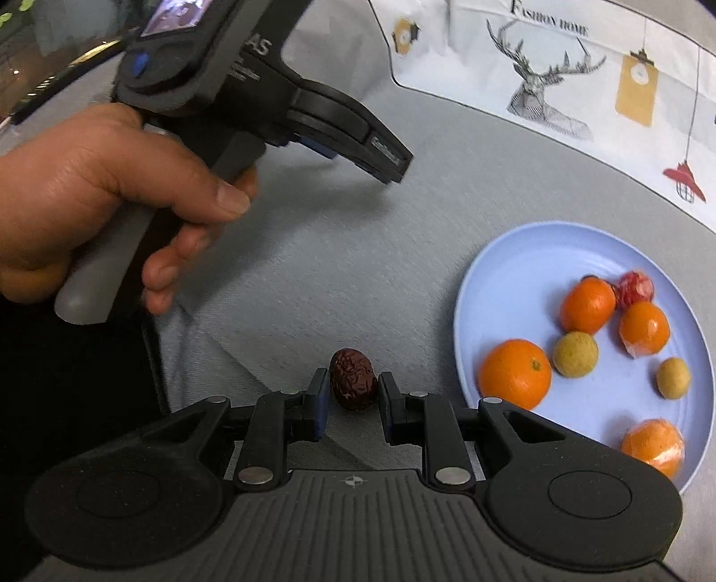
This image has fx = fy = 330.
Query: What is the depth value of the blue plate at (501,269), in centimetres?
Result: Approximately 19.8 centimetres
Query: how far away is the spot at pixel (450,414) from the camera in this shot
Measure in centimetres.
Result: Approximately 8.4 centimetres
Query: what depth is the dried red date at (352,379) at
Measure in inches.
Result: Approximately 5.2 inches
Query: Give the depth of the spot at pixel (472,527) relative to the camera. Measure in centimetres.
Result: Approximately 4.3 centimetres
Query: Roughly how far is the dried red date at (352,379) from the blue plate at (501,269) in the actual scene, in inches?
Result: Approximately 4.9 inches
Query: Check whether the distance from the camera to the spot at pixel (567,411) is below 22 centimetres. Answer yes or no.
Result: Yes
